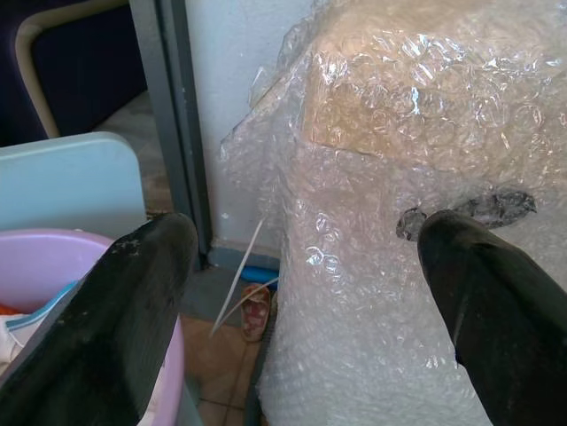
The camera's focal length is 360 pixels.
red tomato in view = N
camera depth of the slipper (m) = 0.91
